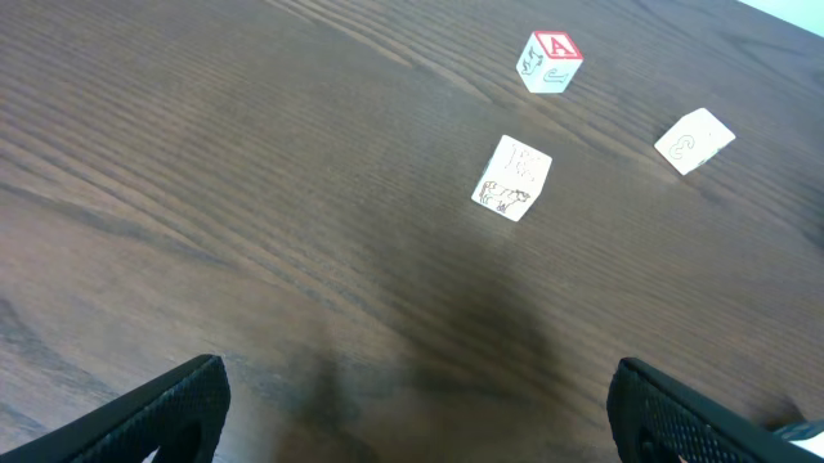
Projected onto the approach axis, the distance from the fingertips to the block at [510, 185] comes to 5.4 inches.
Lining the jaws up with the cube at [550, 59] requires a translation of 3.6 inches to the right and 2.1 inches up.
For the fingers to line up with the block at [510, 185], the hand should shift 2.0 inches to the right.
